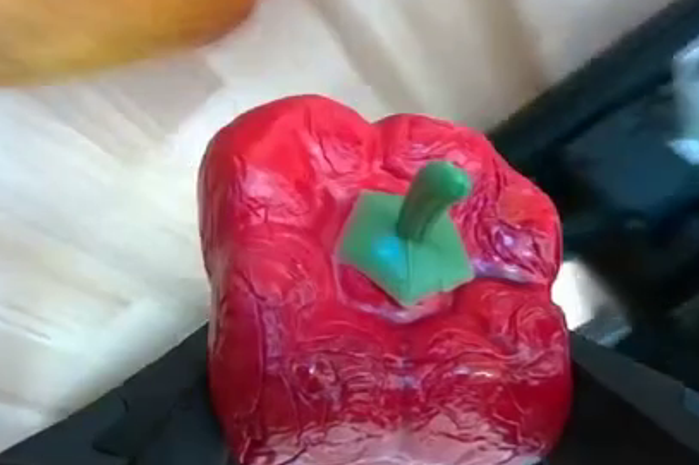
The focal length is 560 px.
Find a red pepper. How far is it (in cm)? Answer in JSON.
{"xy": [390, 376], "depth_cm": 7.7}
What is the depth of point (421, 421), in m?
0.078
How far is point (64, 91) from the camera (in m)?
0.160
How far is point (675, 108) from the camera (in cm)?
17.3
